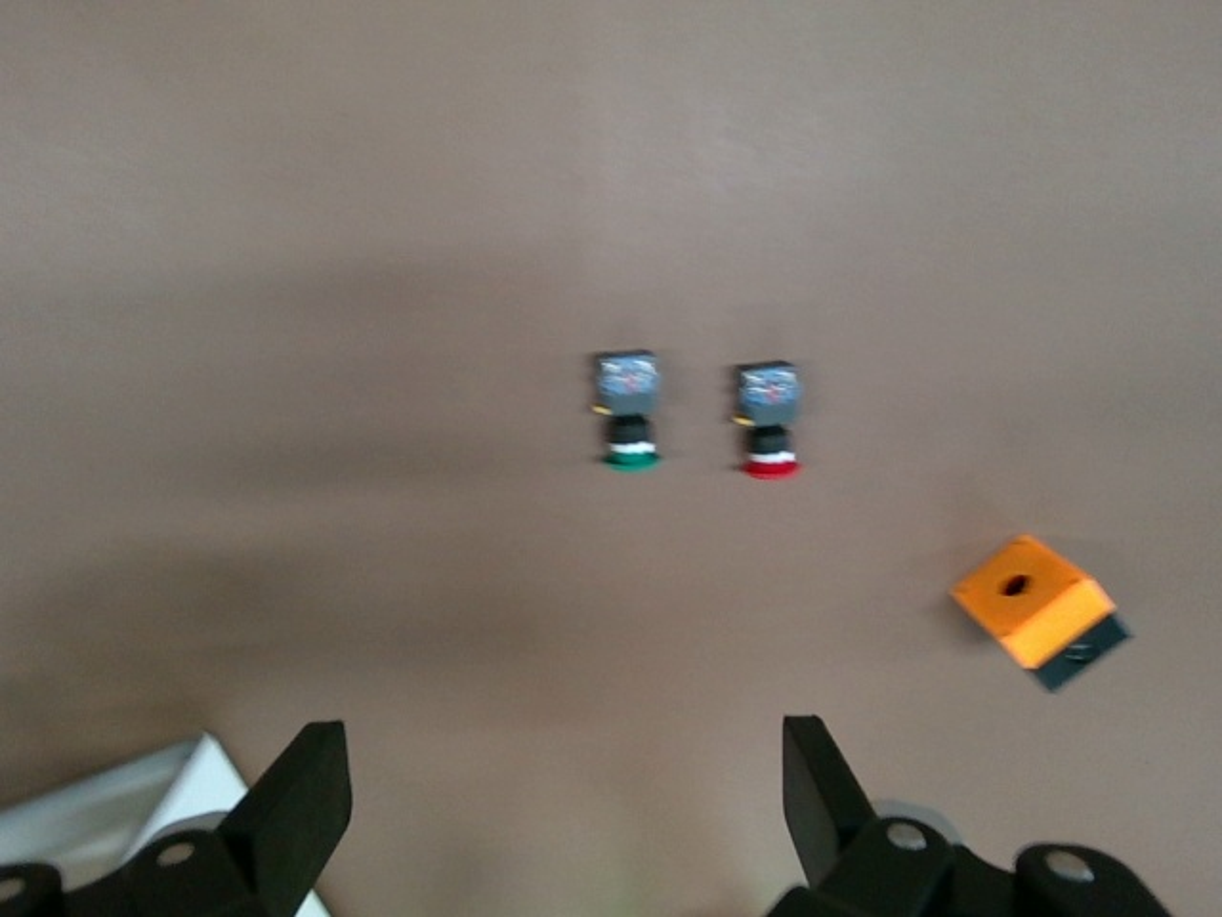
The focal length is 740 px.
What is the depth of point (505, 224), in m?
0.468
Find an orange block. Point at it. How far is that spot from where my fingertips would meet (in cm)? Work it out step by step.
Where the fingertips would meet: at (566, 730), depth ≈ 16.4 cm
Orange block: at (1028, 597), depth ≈ 52.3 cm
Forward = object depth − fingertip depth = 52.3 − 16.4 = 35.9 cm
Right of the fingertips ≈ 30.5 cm
Down from the fingertips ≈ 3.7 cm
Distance = √(forward² + right² + down²) = √(35.9² + 30.5² + 3.7²) = 47.3 cm
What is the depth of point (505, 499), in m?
0.526
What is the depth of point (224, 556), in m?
0.522
